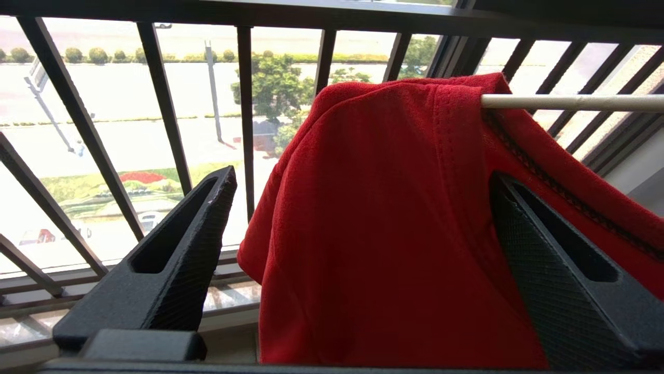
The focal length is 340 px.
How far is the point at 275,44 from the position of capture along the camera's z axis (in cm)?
43.5

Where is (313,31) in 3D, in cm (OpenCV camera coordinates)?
(-3.1, -20.4, 43.8)

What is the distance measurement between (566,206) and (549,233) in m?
0.032

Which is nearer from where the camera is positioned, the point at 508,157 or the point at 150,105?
the point at 508,157

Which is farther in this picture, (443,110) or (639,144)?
(639,144)

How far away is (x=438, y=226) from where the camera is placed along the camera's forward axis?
12.2cm

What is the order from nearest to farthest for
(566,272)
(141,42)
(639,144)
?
(566,272) → (141,42) → (639,144)

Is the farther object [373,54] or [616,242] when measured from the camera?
[373,54]

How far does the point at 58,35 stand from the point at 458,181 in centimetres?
45.6

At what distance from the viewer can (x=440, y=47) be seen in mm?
532

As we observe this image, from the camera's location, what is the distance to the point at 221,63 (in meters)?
0.435

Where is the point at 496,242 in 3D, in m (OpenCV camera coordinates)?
(0.054, 0.017, 0.117)

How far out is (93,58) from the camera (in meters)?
0.393

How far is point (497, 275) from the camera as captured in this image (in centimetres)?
12.0

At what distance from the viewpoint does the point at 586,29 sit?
53.3cm

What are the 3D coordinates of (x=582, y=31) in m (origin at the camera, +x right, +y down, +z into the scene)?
(0.378, -0.247, 0.533)

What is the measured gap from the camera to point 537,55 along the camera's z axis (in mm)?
569

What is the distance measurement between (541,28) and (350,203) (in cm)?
53.6

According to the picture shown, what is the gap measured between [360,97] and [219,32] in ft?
1.166

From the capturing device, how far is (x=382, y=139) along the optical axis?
0.120 m

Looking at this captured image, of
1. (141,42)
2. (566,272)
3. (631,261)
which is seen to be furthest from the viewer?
(141,42)

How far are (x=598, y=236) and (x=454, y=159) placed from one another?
0.055 meters

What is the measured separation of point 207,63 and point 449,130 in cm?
40.7
